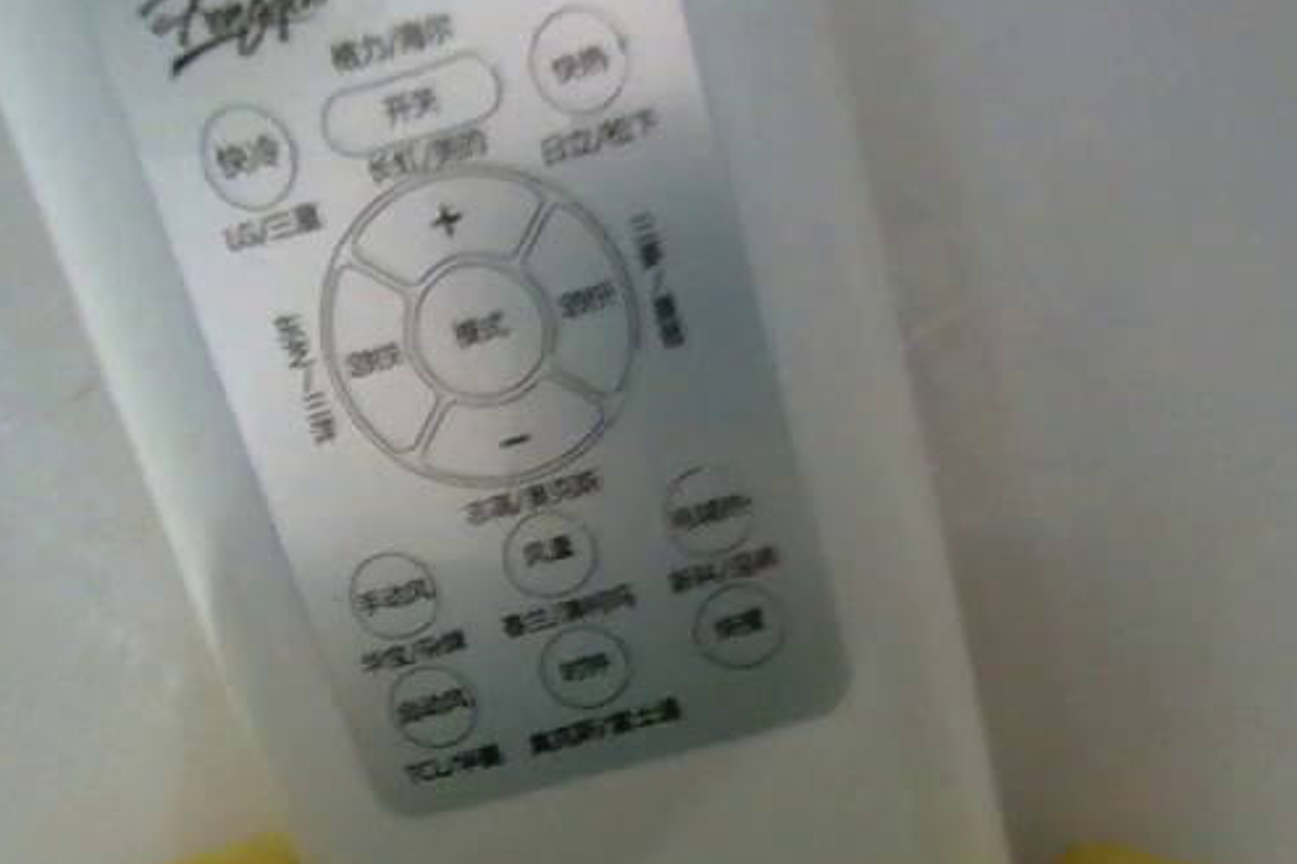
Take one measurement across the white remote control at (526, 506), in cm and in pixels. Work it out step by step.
Actual size ≈ 5.0 cm
Endpoints: (190, 581), (913, 421)
Apparent size = √((913 − 190)² + (581 − 421)²) = 740 px
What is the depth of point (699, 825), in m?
0.074
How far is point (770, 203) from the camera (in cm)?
6.5
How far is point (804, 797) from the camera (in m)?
0.074
